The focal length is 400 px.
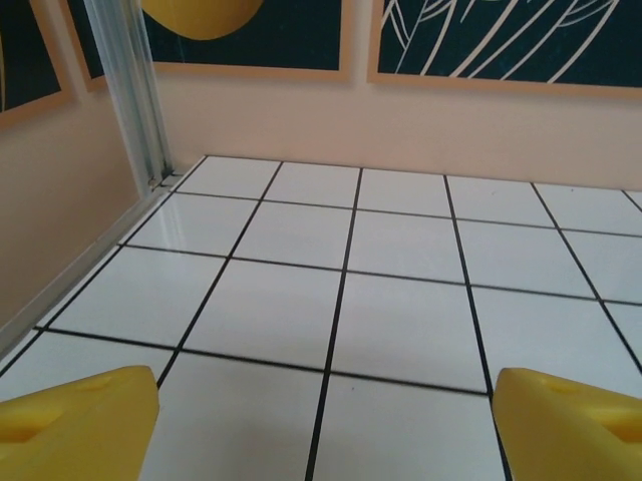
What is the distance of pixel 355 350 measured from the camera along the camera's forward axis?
0.263 meters

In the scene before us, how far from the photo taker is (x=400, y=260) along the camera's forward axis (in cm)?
34.3

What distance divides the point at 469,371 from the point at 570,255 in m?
0.178

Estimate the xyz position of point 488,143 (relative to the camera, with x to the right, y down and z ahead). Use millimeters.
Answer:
(192, -113, 449)

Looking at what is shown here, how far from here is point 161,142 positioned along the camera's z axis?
19.91 inches

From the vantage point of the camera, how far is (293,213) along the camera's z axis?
40.0 cm

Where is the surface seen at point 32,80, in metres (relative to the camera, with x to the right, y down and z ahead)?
(-0.250, -0.142, 0.343)

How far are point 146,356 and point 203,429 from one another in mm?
68

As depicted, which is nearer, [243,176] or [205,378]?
[205,378]

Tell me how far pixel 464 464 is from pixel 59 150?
1.374 ft

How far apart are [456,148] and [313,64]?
7.42 inches

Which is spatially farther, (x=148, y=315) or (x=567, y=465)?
(x=148, y=315)

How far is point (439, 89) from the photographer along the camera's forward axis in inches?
16.72

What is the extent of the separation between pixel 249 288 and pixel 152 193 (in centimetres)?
22.8

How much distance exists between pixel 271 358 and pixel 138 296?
0.120 m

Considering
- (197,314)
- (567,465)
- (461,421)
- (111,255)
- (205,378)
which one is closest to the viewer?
(567,465)

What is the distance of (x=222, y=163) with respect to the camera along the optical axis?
0.492 metres

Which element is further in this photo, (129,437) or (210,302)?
(210,302)

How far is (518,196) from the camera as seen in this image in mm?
434

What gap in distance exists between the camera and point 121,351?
0.850 feet

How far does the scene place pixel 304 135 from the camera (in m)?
0.479

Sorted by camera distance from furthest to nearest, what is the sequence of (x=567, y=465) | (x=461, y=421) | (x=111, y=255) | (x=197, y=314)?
(x=111, y=255) > (x=197, y=314) > (x=461, y=421) > (x=567, y=465)

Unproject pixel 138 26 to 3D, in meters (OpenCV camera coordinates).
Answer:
(-0.197, -0.237, 0.430)
